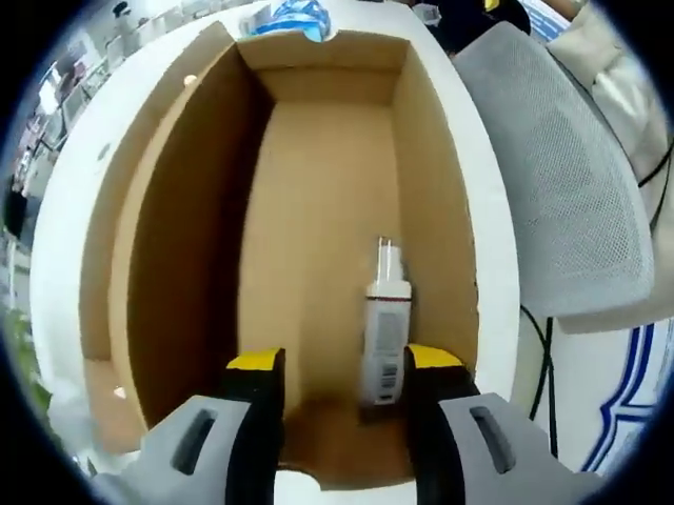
Prompt: Which is nearer to the camera, would you say: the cap at <390, 261> or the open cardboard shoe box at <316, 137>? Format: JSON
Response: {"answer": "cap"}

Prompt: Report the depth value at the spot at pixel <354, 371>. I need it in meters. Format: JSON
Response: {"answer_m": 0.144}

Prompt: how far is the cap at <390, 261> from the spot at pixel <255, 268> in real life
I need it in meters. Format: JSON
Response: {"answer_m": 0.097}

Prompt: For the spot at pixel <462, 114> and the spot at pixel <248, 306>, which is farther from the camera? Format: JSON
Response: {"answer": "spot at pixel <462, 114>"}

